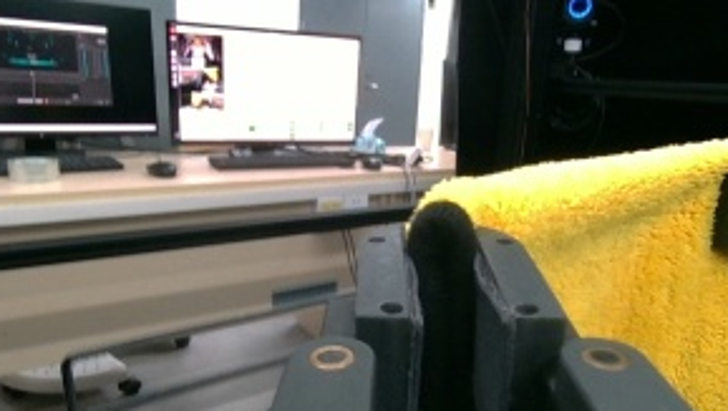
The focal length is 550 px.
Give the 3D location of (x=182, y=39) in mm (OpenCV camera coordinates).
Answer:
(-520, -476, 1623)

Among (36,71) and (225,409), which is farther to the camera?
(225,409)

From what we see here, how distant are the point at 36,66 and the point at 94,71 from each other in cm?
13.8

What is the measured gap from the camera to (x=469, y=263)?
3.86 inches

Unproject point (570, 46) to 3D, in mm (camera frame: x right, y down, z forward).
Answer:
(536, -409, 1426)

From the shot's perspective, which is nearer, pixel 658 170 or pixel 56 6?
pixel 658 170

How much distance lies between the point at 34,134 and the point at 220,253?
60.9cm

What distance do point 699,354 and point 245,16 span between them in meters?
4.536

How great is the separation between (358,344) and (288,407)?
0.016 meters

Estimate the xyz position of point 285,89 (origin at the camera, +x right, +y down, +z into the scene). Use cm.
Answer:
(-24.8, -36.7, 178.5)

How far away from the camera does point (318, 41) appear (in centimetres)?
179.0

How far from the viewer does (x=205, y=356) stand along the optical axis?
1.961 metres

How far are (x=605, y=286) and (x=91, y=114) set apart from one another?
5.504 feet

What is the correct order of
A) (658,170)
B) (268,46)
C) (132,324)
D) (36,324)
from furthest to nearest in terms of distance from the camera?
(268,46) → (132,324) → (36,324) → (658,170)

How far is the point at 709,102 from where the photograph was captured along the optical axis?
115.8 centimetres

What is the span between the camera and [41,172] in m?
1.281

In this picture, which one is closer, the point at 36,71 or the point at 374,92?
the point at 36,71

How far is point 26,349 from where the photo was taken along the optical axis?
4.154 feet

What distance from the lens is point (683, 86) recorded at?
1190 millimetres

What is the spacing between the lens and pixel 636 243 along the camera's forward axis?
15.9 centimetres

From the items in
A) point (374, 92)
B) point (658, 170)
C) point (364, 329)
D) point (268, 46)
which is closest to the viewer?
point (364, 329)

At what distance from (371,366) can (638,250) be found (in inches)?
4.75

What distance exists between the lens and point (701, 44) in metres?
1.198
